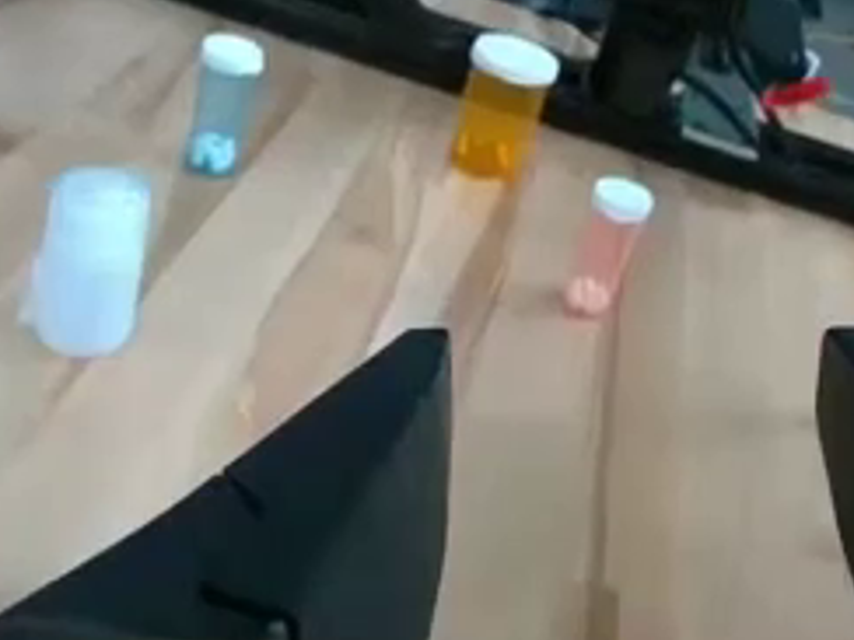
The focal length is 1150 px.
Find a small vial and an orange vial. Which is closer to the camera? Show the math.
Small vial: pixel (621, 197), depth ≈ 51.0 cm
Orange vial: pixel (512, 68), depth ≈ 59.0 cm
Comparison: 51.0 < 59.0
Closer to the camera: small vial
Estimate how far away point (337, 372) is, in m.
0.44
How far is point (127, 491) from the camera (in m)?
0.36
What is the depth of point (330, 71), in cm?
67.6
